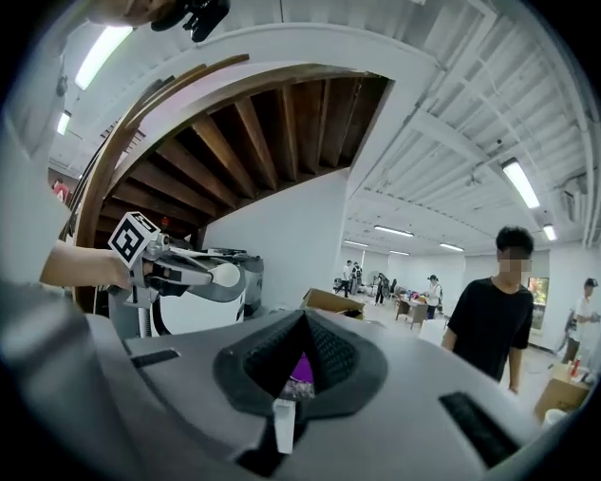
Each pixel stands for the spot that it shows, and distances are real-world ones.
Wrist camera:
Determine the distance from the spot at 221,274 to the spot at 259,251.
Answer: about 151 cm
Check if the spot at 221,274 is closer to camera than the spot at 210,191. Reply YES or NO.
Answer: YES
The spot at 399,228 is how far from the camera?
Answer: about 370 cm
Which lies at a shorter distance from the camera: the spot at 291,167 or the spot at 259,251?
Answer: the spot at 291,167
